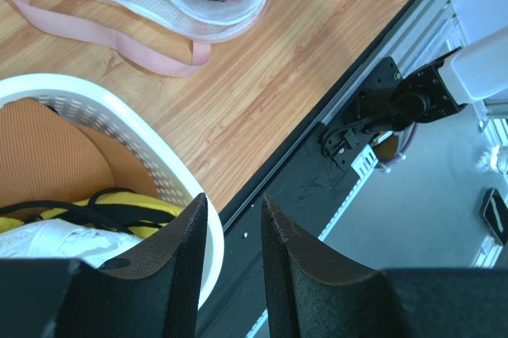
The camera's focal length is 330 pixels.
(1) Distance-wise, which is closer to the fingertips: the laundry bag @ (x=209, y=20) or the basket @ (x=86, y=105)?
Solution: the basket
